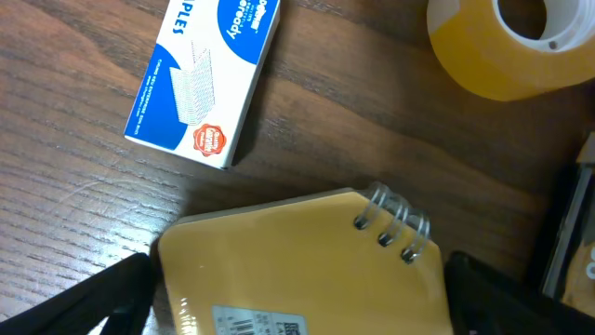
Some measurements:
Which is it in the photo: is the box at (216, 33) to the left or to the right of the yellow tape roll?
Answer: Left.
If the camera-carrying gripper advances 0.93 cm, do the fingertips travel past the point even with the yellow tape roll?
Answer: No.
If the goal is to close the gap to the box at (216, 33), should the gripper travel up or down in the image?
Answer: Up.
